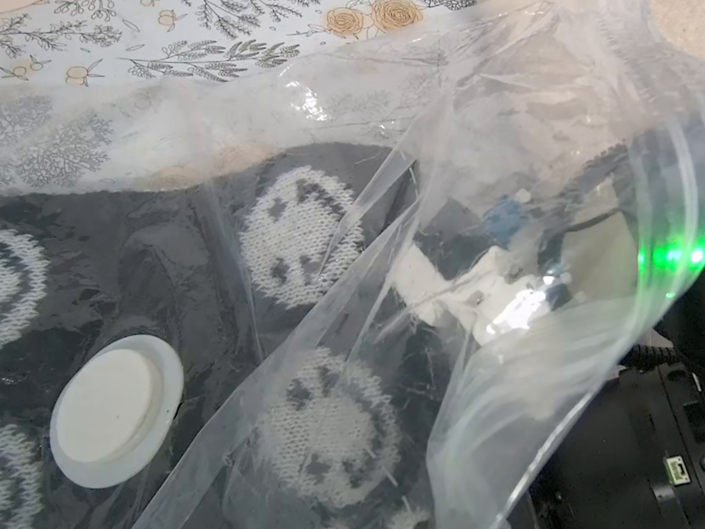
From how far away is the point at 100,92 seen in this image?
0.328 m

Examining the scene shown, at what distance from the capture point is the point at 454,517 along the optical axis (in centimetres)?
8.6

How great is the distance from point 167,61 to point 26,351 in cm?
19.0

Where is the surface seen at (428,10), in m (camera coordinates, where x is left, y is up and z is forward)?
(-0.063, 0.189, 0.376)

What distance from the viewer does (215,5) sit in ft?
1.190

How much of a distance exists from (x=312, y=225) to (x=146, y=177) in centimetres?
10.7

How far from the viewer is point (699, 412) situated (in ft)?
0.433

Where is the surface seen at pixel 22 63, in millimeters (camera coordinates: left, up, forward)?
(196, 115, 333)

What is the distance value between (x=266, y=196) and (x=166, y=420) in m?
0.119

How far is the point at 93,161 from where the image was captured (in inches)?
12.09

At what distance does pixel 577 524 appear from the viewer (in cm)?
14.8

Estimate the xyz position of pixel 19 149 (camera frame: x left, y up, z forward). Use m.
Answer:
(0.183, 0.061, 0.308)

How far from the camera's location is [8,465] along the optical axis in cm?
21.5

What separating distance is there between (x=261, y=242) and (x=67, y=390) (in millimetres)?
101

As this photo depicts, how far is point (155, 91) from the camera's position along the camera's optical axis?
330 millimetres

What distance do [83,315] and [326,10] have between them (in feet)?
0.838

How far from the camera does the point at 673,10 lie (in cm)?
33.3
